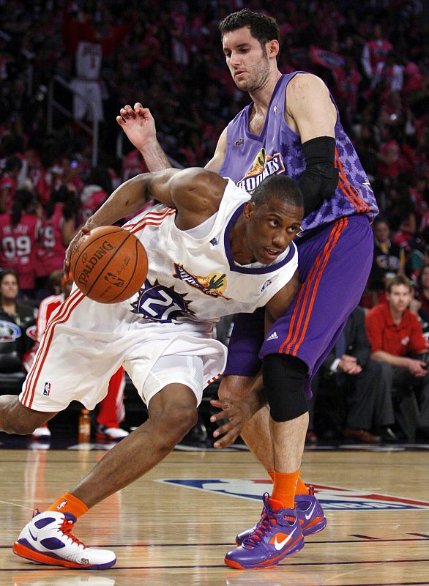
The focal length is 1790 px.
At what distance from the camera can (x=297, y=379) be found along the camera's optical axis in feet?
21.1

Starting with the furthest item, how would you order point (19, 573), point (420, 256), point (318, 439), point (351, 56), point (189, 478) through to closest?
point (351, 56), point (420, 256), point (318, 439), point (189, 478), point (19, 573)

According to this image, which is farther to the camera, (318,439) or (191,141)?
(191,141)

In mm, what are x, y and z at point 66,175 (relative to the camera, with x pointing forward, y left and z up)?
(20359, 1674, 1333)

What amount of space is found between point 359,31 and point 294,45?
2513 millimetres

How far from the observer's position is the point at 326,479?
1105 cm

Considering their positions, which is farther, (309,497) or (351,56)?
(351,56)

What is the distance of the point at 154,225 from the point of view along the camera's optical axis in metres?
6.70

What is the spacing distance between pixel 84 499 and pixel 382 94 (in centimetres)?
2496

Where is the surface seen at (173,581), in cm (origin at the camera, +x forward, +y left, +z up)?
(550, 12, -89)

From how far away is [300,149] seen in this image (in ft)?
22.9

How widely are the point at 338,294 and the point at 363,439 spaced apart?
9.81 meters

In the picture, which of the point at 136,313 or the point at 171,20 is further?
the point at 171,20

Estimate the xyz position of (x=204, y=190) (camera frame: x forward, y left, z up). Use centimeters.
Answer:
(621, 3, 36)

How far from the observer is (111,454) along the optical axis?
20.0 feet

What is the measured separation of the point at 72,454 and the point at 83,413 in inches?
102

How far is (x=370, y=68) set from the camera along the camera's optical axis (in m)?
31.9

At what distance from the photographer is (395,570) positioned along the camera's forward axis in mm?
5953

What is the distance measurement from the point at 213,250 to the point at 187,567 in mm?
1112

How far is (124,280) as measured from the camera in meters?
6.03

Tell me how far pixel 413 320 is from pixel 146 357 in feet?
33.9

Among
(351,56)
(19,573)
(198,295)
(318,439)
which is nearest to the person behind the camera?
(19,573)

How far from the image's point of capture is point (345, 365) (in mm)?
15727
